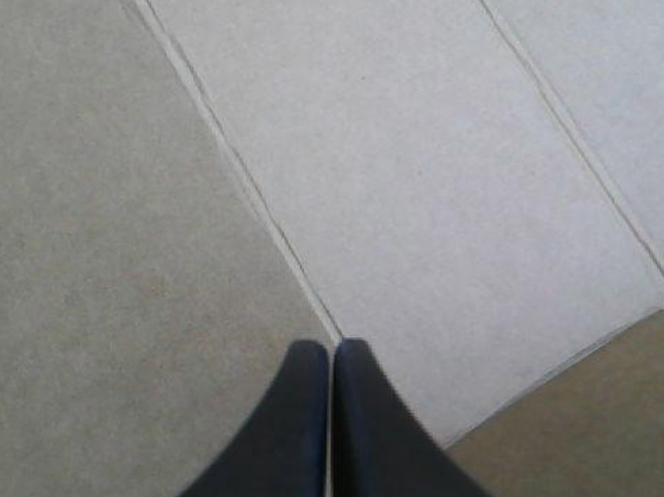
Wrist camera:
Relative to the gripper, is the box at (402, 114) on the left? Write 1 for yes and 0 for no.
0
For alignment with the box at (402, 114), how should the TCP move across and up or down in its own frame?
Move 0.026 meters right and 0.021 meters up.
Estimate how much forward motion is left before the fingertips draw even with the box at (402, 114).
0.123 meters ahead.
